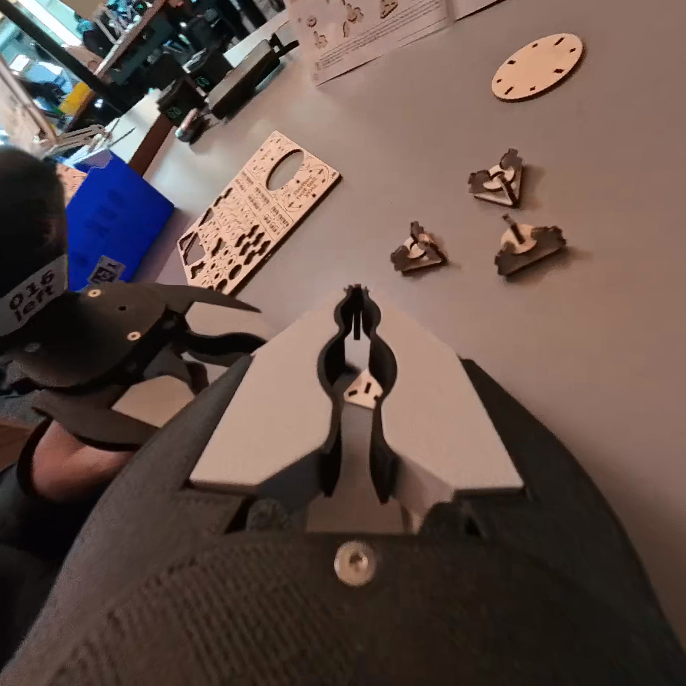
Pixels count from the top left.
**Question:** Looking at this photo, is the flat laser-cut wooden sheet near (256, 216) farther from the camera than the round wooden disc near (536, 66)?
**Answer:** yes

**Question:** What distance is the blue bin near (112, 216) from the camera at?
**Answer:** 46.1cm

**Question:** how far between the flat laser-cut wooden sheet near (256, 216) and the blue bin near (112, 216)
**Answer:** 24.1cm

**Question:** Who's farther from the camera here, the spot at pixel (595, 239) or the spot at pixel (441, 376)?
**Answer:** the spot at pixel (595, 239)

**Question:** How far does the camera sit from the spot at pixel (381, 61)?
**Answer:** 33.5cm

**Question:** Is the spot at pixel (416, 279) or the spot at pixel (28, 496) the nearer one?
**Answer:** the spot at pixel (416, 279)

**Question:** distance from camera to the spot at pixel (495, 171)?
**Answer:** 19.0cm

